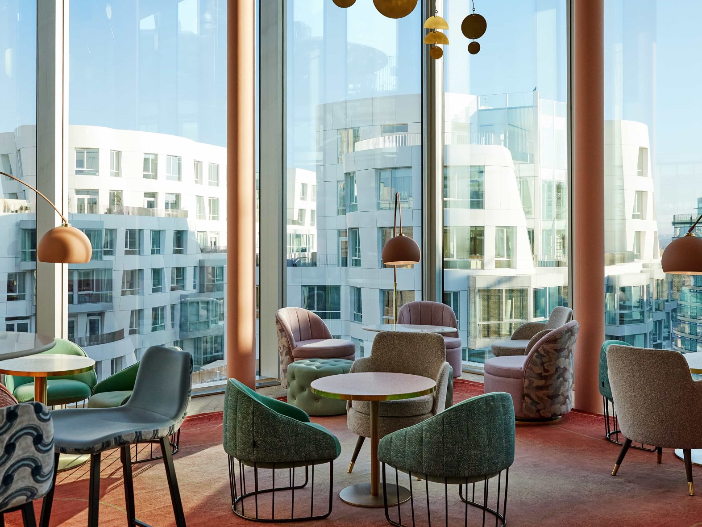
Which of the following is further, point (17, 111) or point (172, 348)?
point (17, 111)

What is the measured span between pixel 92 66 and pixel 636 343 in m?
5.43

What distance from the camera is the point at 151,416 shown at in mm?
3043

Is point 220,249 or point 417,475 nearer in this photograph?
point 417,475

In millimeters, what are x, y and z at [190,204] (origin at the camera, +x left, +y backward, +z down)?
(1519, -7120, -559)

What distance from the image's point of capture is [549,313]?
756cm

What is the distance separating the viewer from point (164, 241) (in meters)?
7.02

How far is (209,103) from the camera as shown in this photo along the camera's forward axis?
713cm

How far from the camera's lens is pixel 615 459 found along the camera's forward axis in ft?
17.4

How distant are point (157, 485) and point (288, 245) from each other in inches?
136

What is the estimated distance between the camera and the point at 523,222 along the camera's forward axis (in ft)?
25.2

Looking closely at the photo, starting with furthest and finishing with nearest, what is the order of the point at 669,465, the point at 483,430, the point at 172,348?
the point at 669,465, the point at 483,430, the point at 172,348

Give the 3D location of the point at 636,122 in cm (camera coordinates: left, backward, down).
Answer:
(-255, -663, -126)

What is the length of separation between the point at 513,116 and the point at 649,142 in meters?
1.51

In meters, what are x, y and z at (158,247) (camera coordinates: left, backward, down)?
(1.78, -6.99, -0.15)

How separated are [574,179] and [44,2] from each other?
191 inches

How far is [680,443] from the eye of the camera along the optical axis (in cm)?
456

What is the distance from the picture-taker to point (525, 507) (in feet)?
14.2

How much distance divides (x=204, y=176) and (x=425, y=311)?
2.63m

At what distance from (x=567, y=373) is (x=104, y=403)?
3.62 m

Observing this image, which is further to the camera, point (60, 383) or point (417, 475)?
point (60, 383)

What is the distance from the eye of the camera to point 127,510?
11.1ft

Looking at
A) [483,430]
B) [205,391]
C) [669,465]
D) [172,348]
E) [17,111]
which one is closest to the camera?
[172,348]
